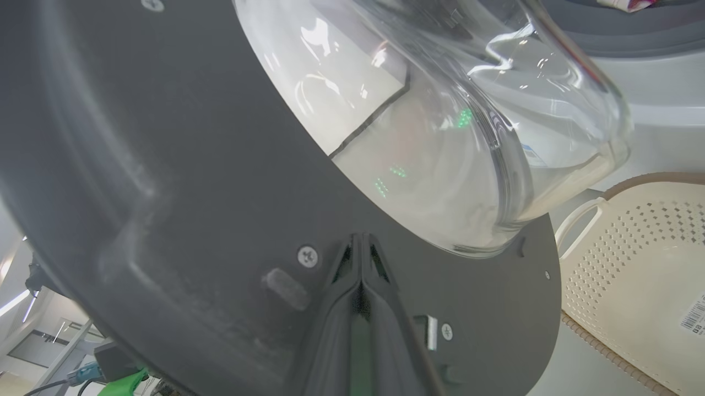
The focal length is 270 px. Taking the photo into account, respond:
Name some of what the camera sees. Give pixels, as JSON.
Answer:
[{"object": "screw", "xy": [308, 256]}]

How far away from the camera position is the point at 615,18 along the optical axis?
0.27m

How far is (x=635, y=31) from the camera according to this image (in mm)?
259

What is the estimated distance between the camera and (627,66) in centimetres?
27.4
